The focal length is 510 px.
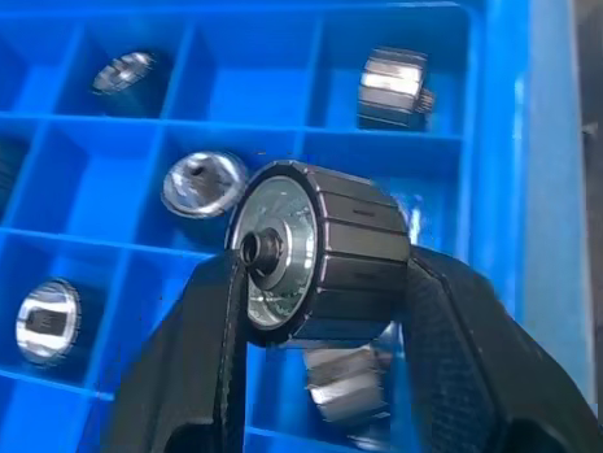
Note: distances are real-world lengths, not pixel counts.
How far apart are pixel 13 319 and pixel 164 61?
0.413 feet

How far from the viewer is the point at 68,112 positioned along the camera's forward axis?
8.57 inches

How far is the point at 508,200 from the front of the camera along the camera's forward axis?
144 millimetres

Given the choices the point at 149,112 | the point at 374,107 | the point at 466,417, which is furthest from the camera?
the point at 149,112

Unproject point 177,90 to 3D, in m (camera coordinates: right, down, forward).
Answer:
(-0.051, -0.056, 0.206)

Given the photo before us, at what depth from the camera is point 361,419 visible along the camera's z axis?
6.24 inches

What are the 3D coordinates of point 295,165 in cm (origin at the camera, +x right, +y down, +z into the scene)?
(-0.1, -1.3, 10.7)

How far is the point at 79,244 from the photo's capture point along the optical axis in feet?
0.61

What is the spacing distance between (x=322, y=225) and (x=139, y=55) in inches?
6.53

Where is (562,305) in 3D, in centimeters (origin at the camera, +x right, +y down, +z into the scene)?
(9.1, 2.8, 18.3)

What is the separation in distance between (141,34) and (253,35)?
0.169 ft

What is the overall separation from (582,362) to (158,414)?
0.529ft

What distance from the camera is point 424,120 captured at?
196mm

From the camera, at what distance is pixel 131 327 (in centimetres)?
18.4

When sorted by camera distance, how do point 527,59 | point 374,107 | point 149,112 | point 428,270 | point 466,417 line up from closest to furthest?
point 466,417 → point 428,270 → point 527,59 → point 374,107 → point 149,112

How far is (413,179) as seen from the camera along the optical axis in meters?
0.19

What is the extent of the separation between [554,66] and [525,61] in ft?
0.23

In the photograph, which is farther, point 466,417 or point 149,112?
point 149,112

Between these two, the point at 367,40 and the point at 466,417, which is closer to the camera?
the point at 466,417

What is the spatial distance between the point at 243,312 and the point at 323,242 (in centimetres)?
2.0

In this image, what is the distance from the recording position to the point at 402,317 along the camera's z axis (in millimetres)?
102

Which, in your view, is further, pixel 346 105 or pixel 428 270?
pixel 346 105

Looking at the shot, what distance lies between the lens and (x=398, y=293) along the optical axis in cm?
10.1
